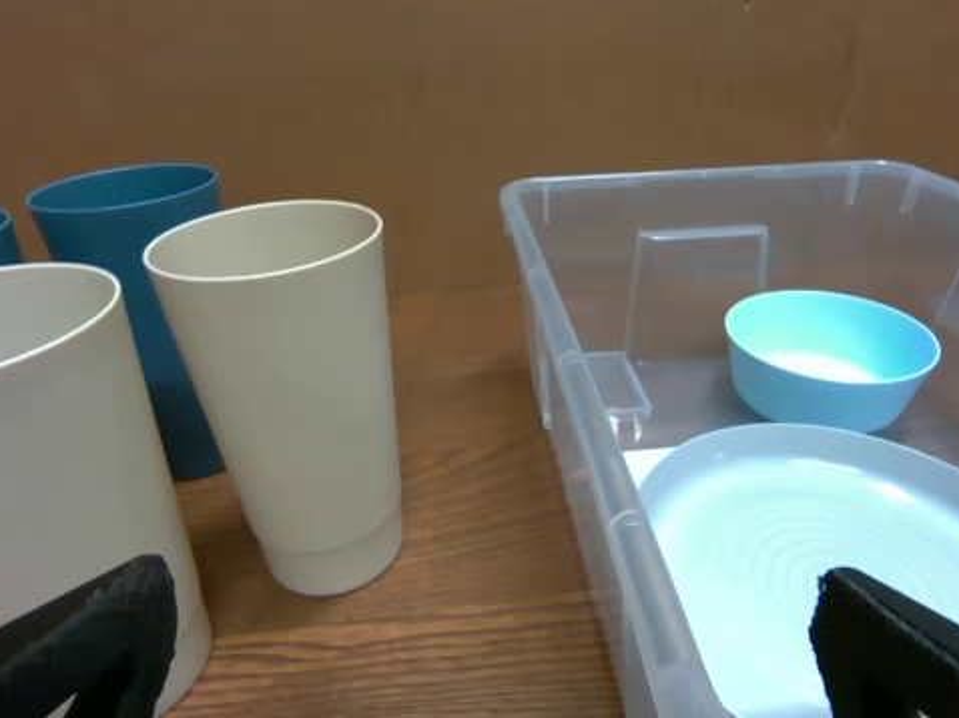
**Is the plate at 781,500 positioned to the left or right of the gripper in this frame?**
right

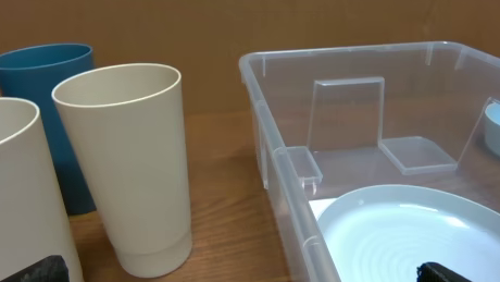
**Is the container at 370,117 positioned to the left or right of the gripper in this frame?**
right

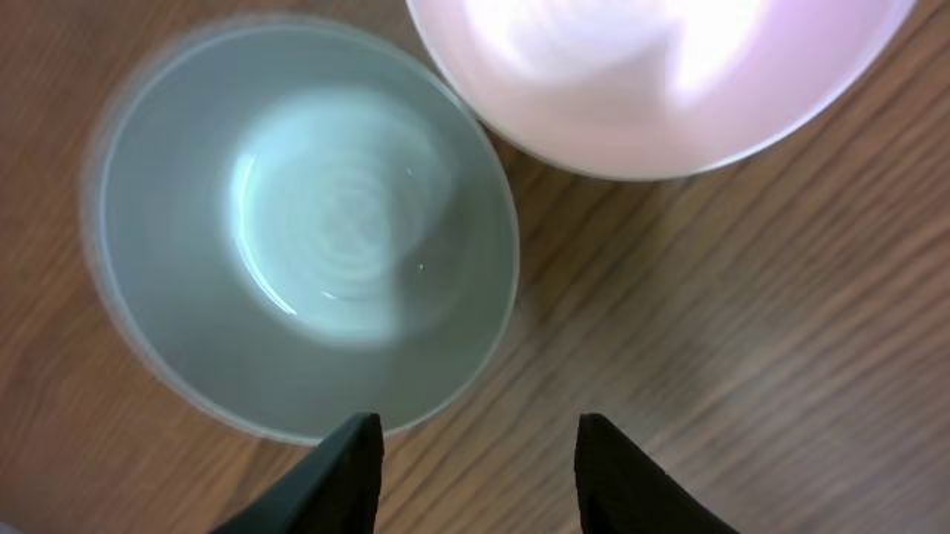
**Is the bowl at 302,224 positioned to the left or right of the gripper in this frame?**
left

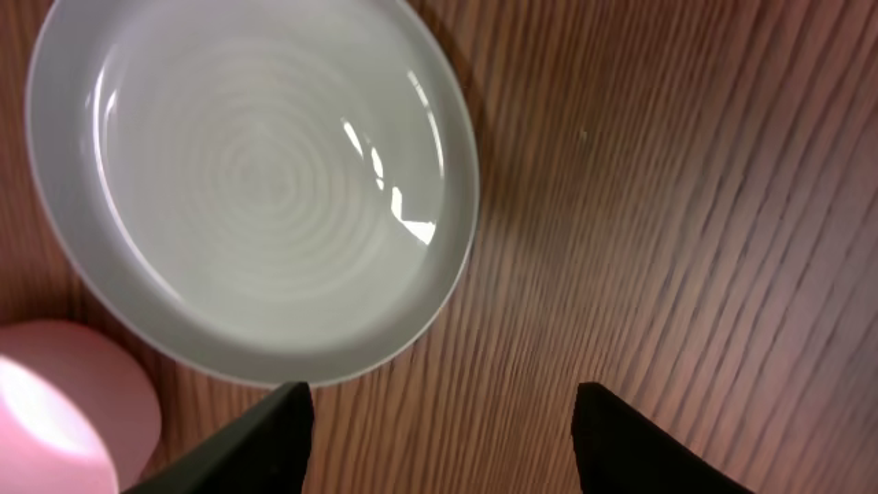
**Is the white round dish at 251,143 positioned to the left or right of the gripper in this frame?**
left

